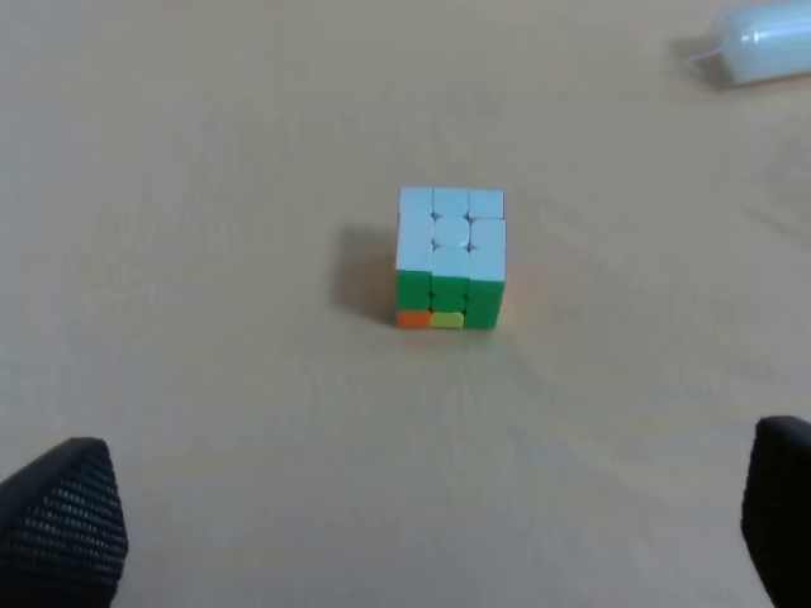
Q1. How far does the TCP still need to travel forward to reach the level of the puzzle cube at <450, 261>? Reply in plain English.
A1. In the gripper's forward direction, the gap from the tips to the puzzle cube at <450, 261> measures 198 mm.

